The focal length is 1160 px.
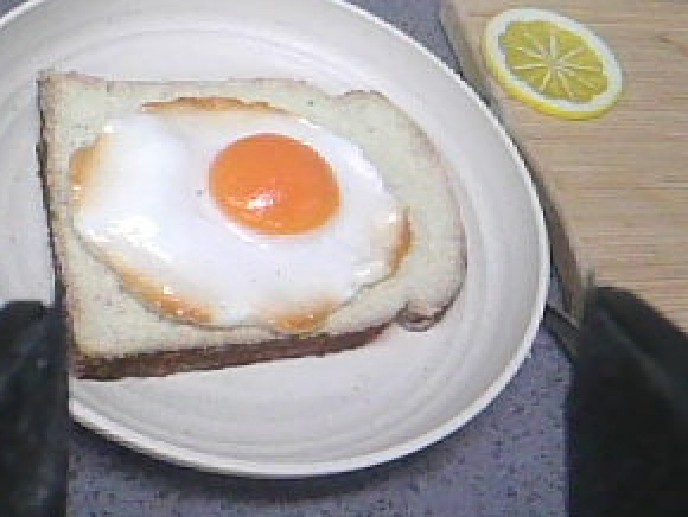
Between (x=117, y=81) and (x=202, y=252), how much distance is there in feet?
0.247

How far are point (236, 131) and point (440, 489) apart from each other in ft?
0.410

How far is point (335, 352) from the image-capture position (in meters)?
0.355

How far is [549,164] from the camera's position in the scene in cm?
41.9

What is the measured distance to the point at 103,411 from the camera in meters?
0.312

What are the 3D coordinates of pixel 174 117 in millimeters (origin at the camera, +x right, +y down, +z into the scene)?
(-54, -44, 365)

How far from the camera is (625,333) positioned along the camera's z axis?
10.4 centimetres

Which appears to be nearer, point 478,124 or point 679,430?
point 679,430

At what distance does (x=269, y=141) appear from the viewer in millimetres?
366

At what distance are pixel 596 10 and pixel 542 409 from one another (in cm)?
19.5

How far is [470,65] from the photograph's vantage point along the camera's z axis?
0.445m

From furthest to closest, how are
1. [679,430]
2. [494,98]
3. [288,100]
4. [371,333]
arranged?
[494,98]
[288,100]
[371,333]
[679,430]

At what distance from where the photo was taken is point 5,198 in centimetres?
35.6

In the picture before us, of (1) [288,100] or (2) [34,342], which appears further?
(1) [288,100]

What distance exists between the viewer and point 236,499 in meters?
0.325

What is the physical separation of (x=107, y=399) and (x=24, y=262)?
5.5cm

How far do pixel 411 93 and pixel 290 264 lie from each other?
3.82 inches

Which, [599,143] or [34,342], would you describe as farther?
[599,143]

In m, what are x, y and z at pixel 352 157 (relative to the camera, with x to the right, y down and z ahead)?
(0.003, -0.033, 0.379)

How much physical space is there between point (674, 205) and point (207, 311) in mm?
187

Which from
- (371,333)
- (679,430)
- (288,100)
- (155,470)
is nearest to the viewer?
(679,430)

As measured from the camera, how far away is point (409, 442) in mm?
322

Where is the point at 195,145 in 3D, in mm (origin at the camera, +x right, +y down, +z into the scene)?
(-46, -35, 360)
